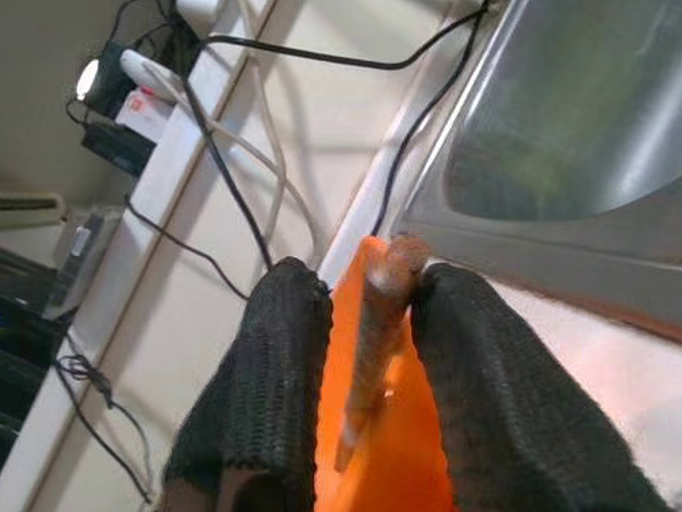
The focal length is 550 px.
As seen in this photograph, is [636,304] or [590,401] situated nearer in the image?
[590,401]

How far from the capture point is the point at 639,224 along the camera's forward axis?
19.1 cm

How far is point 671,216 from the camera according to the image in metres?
0.179

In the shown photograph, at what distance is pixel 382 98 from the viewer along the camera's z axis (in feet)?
1.932

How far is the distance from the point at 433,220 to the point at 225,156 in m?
0.251

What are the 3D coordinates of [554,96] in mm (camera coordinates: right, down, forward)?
(192, -143, 493)

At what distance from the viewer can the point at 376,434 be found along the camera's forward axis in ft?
0.512

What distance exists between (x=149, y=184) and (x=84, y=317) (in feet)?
0.497

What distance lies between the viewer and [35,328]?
1.943 feet

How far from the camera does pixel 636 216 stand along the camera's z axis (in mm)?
195

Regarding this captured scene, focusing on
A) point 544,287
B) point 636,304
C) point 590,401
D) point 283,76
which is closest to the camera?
point 590,401

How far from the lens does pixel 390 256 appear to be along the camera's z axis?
97 mm

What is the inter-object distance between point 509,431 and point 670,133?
19.83 inches

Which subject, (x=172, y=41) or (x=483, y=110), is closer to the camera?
(x=483, y=110)

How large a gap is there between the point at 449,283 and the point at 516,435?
0.107 ft

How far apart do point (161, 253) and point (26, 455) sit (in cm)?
25.3

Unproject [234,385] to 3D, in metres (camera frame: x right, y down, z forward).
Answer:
(-0.013, 0.016, 0.066)

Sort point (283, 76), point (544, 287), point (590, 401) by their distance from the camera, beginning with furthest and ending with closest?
point (283, 76) > point (544, 287) > point (590, 401)

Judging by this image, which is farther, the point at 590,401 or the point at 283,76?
the point at 283,76

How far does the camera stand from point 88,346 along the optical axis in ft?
1.811

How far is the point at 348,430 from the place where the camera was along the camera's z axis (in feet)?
0.528

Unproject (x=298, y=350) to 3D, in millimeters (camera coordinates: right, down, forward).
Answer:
(-6, 13, 73)
